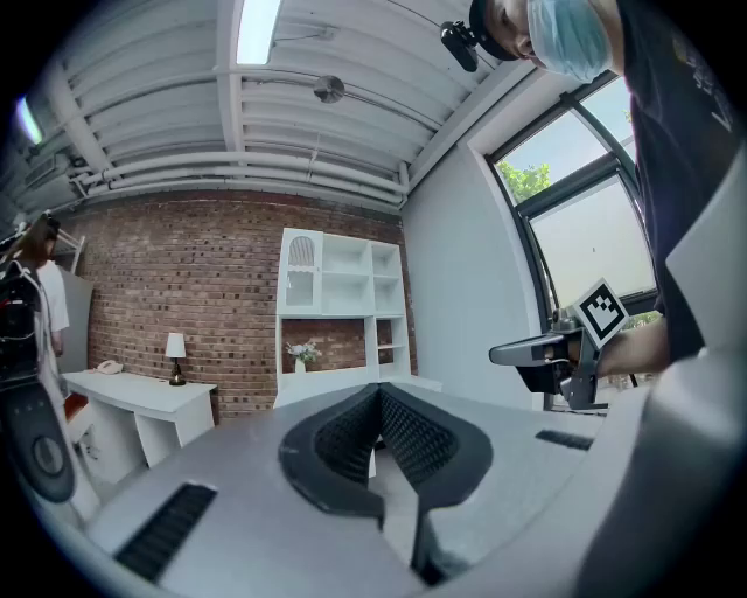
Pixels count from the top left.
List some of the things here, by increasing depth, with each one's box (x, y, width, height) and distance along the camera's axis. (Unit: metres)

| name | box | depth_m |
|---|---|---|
| white desk | [273, 367, 169, 42] | 1.094 |
| white cabinet | [277, 229, 46, 86] | 1.180 |
| flower bouquet | [287, 342, 35, 31] | 1.184 |

